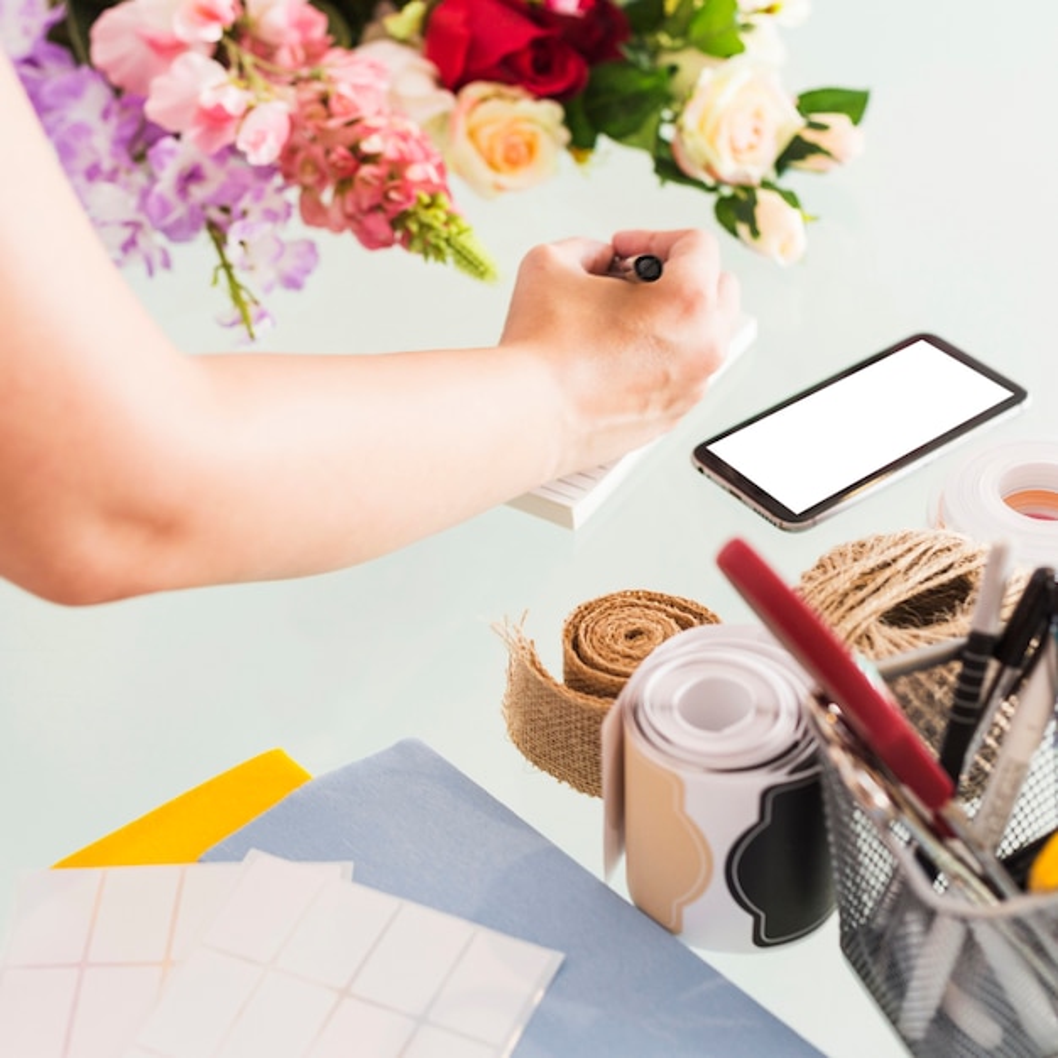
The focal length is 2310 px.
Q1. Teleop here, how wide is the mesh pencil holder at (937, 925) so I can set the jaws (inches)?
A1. 3.2 inches

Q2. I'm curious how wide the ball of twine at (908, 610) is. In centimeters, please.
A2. 9.9 centimeters

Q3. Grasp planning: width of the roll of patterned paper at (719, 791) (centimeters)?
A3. 7.6 centimeters

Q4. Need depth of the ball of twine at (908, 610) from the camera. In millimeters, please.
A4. 893 millimeters

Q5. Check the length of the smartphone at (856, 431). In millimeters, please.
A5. 138 millimeters

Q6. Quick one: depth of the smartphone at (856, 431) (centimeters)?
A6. 106.2 centimeters

